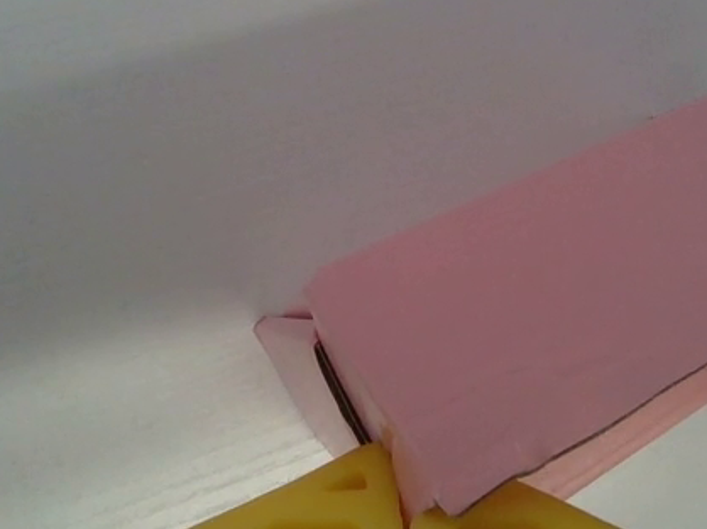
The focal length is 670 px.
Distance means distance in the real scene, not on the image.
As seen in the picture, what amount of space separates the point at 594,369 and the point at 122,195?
131mm

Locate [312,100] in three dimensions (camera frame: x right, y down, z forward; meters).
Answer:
(-0.011, -0.045, 0.182)

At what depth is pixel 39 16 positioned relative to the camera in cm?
16.3

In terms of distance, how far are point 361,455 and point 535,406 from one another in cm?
2.6

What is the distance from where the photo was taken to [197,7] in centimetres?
17.3

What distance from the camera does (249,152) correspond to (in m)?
0.178

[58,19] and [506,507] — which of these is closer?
[506,507]

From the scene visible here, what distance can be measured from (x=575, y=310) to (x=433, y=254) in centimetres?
1.9

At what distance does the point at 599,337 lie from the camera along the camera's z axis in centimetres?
7.8

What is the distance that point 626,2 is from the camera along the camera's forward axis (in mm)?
207

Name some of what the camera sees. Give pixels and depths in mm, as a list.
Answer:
- box (628, 289): 81 mm

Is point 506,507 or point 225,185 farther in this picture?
point 225,185

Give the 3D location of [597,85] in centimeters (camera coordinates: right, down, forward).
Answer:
(7.8, -5.7, 20.4)

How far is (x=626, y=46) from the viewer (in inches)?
8.16

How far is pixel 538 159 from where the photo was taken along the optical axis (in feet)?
0.652

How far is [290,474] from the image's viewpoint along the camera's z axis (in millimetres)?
183
